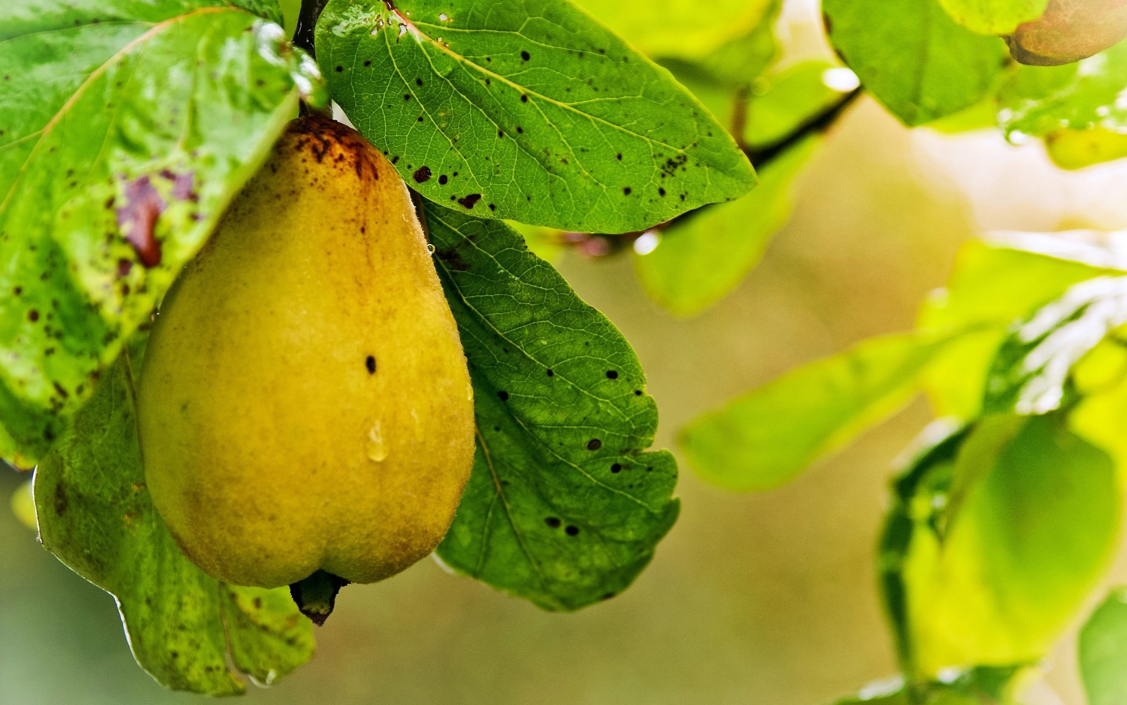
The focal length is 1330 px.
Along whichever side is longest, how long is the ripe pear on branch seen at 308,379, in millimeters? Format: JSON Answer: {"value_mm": 86}
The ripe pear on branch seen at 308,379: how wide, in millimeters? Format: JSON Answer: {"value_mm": 56}
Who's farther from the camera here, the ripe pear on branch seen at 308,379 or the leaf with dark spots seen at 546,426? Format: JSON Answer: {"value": "leaf with dark spots"}
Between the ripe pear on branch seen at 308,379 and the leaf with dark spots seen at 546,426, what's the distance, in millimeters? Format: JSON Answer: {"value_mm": 82}
